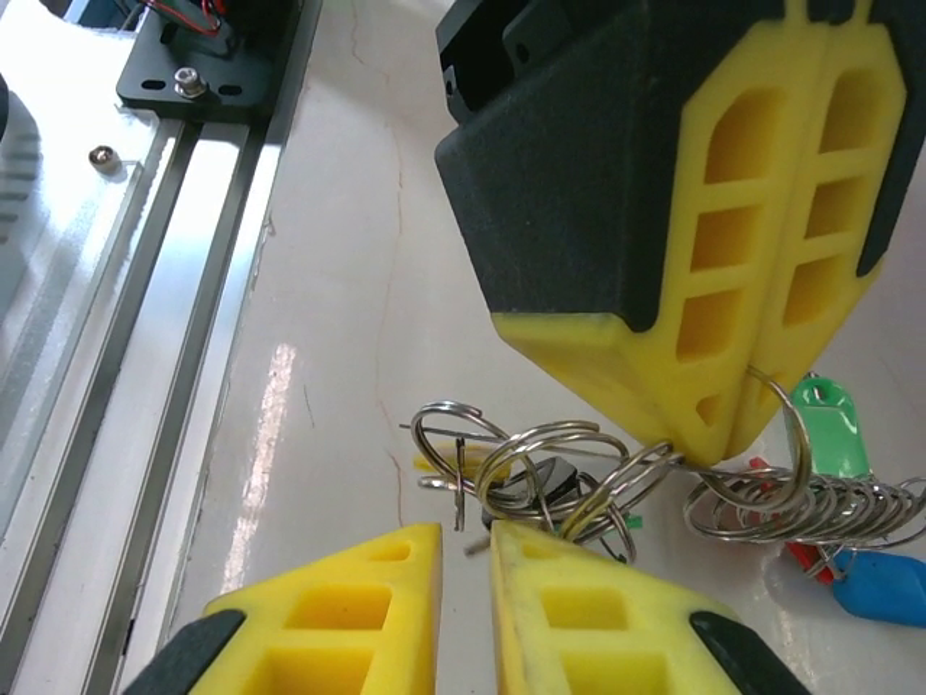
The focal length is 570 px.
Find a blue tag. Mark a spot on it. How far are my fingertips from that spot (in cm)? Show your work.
Where the fingertips would meet: pixel (468, 550), depth ≈ 9.4 cm
Blue tag: pixel (883, 590), depth ≈ 17.0 cm
Ahead = object depth − fingertip depth = 17.0 − 9.4 = 7.6 cm
Right of the fingertips ≈ 12.6 cm
Down from the fingertips ≈ 3.9 cm
Total distance = √(ahead² + right² + down²) = √(7.6² + 12.6² + 3.9²) = 15.2 cm
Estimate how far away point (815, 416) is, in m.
0.200
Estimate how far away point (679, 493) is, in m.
0.194
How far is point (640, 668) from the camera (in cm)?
5.9
